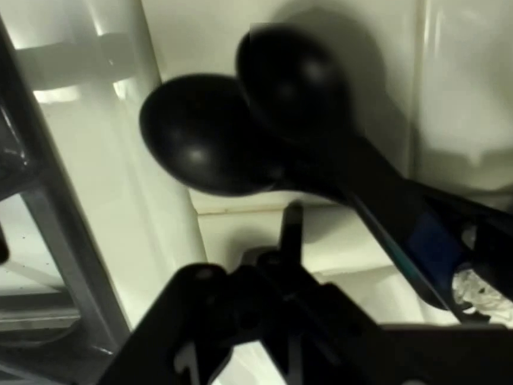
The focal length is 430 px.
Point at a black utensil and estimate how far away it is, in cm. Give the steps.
Location: (292, 80)
Endpoints: (246, 35), (459, 267)
Size in the image = √((459 - 246)² + (267 - 35)²) = 315 px
Actual size ≈ 9.2 cm
Depth = focal length × actual size / size in the image = 430 × 9.2 / 315 = 12.6 cm
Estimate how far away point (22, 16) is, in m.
0.129
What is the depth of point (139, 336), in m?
0.092
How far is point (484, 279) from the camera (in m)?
0.145
